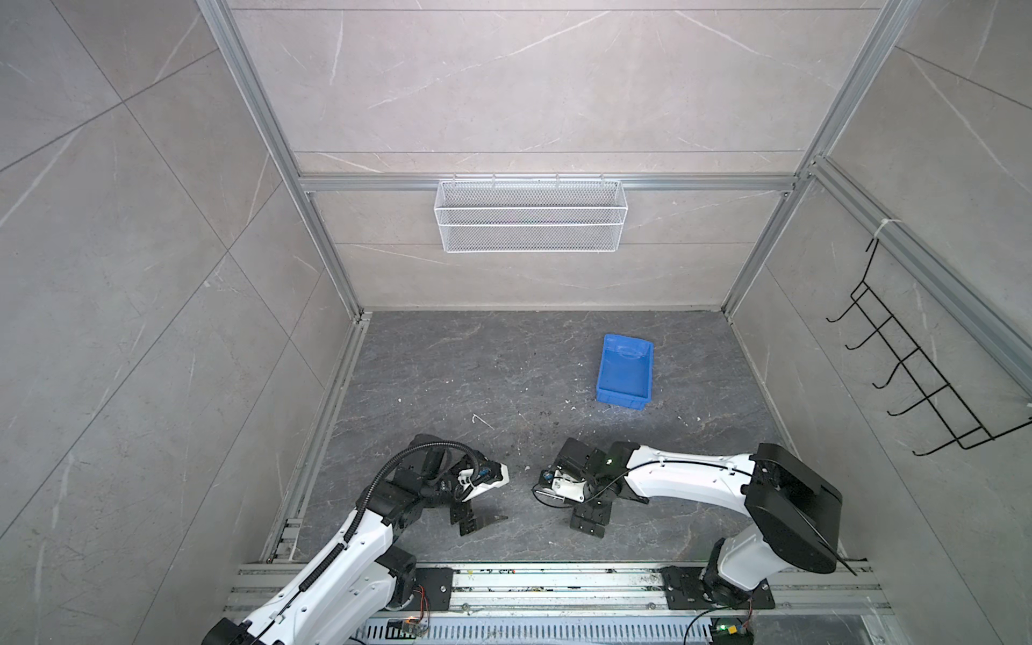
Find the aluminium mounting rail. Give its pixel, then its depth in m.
(530, 590), 0.761 m
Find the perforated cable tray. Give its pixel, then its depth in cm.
(768, 630), 71.0 cm
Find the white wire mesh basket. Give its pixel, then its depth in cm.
(468, 223), 95.9 cm
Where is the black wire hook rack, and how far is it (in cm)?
(913, 378), 68.0 cm
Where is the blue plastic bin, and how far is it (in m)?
(625, 364), 1.099 m
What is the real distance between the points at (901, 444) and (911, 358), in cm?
16.3
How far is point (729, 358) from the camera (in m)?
1.12
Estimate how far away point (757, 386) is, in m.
1.11
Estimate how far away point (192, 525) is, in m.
0.67
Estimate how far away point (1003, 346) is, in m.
0.54
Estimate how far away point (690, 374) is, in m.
1.09
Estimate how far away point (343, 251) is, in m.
1.11
